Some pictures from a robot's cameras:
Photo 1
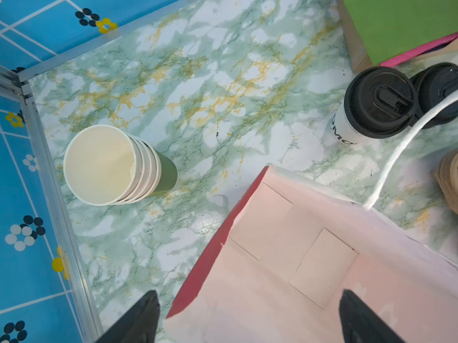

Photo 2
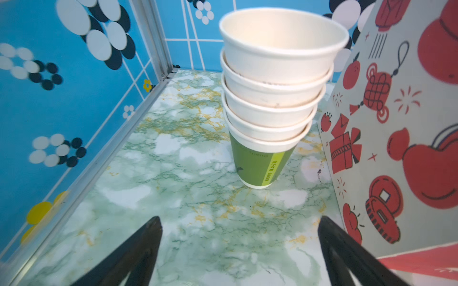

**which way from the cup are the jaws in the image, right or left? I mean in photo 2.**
left

